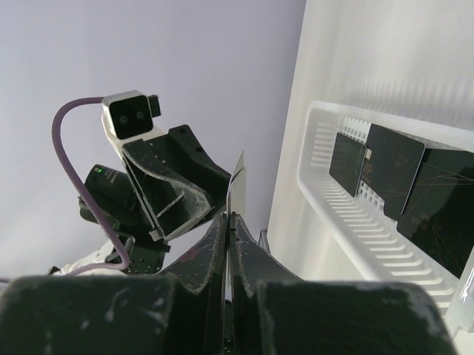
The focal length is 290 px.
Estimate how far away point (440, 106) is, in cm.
19.4
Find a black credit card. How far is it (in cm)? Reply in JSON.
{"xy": [349, 151], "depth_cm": 30.9}
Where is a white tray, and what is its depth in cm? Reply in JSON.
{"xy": [381, 253], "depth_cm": 21.2}
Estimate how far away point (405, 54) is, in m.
0.236
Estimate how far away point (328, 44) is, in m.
0.419
